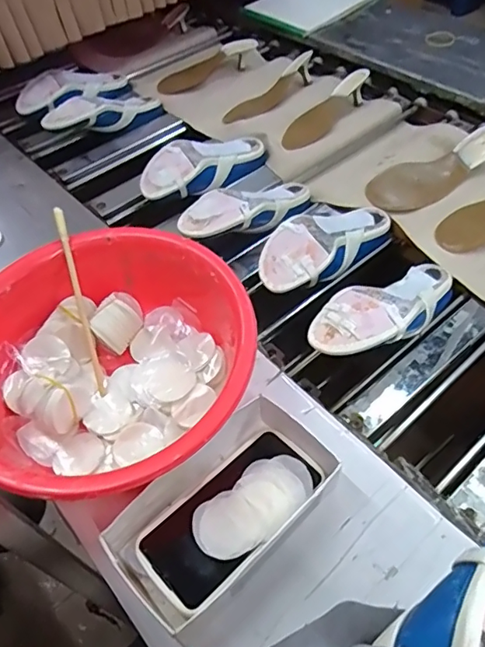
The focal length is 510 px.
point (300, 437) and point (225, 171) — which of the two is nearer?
point (300, 437)

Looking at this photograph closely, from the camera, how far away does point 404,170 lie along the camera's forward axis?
80.5 centimetres

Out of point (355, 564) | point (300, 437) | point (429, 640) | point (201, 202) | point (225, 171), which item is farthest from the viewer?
point (225, 171)

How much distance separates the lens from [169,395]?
1.702 ft

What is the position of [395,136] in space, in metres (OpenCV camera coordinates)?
(0.276, -0.338, 0.926)

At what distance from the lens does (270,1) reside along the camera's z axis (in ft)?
4.047

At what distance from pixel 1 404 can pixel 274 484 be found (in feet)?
0.933

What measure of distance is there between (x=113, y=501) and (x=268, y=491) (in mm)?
147

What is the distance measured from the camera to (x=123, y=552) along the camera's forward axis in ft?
1.461

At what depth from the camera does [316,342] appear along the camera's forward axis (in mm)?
561

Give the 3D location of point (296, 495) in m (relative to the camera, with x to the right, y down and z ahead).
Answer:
(0.047, 0.149, 0.442)

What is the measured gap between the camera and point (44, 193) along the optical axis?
0.796 meters

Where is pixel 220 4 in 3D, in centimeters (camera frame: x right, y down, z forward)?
(-5.5, -79.1, 126.9)

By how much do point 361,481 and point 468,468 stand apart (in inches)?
4.91

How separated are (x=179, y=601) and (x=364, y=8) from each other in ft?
4.053

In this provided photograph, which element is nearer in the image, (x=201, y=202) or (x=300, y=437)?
(x=300, y=437)

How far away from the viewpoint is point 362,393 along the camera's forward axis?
57.7 centimetres

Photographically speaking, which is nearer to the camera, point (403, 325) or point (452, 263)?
point (403, 325)

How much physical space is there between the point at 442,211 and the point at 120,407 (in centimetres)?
55.2

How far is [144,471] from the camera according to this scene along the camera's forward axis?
39.4 centimetres

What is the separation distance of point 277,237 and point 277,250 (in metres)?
0.020

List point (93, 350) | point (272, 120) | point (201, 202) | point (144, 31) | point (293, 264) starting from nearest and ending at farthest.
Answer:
point (93, 350) → point (293, 264) → point (201, 202) → point (272, 120) → point (144, 31)

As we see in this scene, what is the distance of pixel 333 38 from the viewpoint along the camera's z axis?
1.100 m
